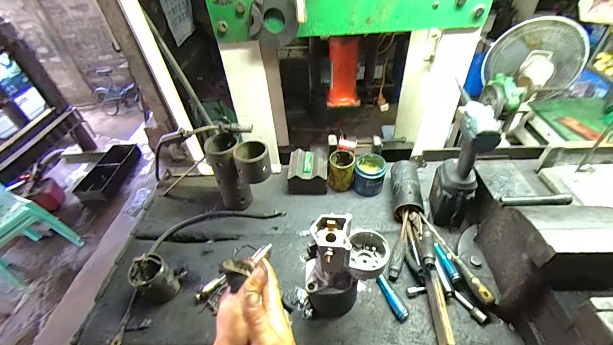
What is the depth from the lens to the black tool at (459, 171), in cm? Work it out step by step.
Opposite edges: (489, 105), (440, 225)
True size across the view ≈ 32.1 cm
Size in the image = sqrt((489 - 440)^2 + (225 - 105)^2) = 130 px
Focal length ≈ 280 px
Depth = focal length * true size / size in the image = 280 * 32.1 / 130 = 69.1 cm
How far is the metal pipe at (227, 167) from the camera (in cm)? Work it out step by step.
Opposite edges: (217, 133), (239, 210)
True size across the view ≈ 23.2 cm
Size in the image = sqrt((239 - 217)^2 + (210 - 133)^2) = 80 px
Depth = focal length * true size / size in the image = 280 * 23.2 / 80 = 81.2 cm
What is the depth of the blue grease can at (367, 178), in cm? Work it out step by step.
Opposite edges: (369, 153), (369, 196)
True size across the view ≈ 13.4 cm
Size in the image = 196 - 153 = 43 px
Depth = focal length * true size / size in the image = 280 * 13.4 / 43 = 87.3 cm
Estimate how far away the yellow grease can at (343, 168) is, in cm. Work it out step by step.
Opposite edges: (343, 149), (338, 192)
True size across the view ≈ 13.4 cm
Size in the image = sqrt((343 - 338)^2 + (192 - 149)^2) = 43 px
Depth = focal length * true size / size in the image = 280 * 13.4 / 43 = 87.3 cm
